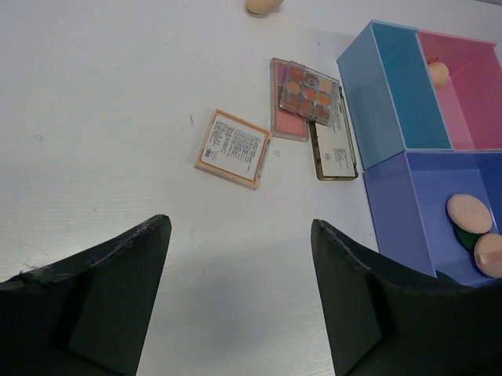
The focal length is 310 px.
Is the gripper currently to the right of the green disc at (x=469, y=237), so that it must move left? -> no
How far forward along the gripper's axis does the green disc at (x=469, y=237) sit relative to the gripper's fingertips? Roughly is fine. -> 5 in ahead.
